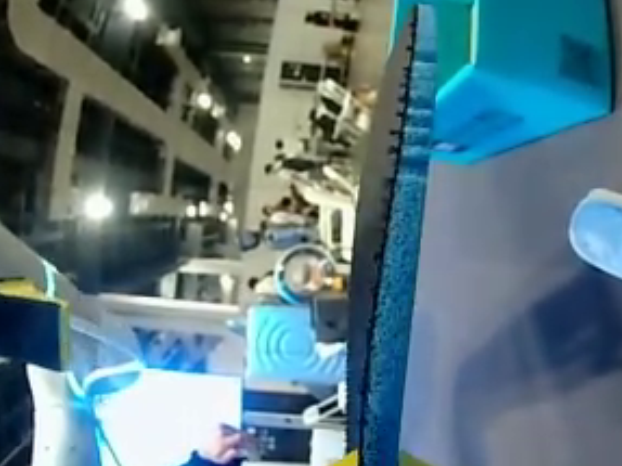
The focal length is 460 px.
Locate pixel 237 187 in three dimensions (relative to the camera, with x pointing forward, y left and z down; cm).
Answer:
(760.3, 124.4, -77.3)

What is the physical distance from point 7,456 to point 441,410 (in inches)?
263.99

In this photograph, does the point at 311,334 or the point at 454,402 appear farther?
the point at 311,334

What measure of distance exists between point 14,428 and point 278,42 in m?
7.036

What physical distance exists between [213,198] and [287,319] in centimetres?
472.1

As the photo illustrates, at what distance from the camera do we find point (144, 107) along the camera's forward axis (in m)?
7.326

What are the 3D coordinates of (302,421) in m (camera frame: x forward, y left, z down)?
(4.002, 0.115, 1.743)

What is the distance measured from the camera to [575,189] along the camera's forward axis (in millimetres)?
388

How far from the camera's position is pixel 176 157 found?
756.4 cm

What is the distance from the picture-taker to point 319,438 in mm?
4149

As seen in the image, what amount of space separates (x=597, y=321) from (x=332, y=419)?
4.030m

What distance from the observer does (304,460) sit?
4.383 metres

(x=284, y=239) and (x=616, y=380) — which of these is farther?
(x=284, y=239)

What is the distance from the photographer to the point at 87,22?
19.505 ft

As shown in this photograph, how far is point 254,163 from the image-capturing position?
7.295 metres

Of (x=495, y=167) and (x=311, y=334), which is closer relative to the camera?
(x=495, y=167)

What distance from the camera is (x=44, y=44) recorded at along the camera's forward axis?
5112 millimetres
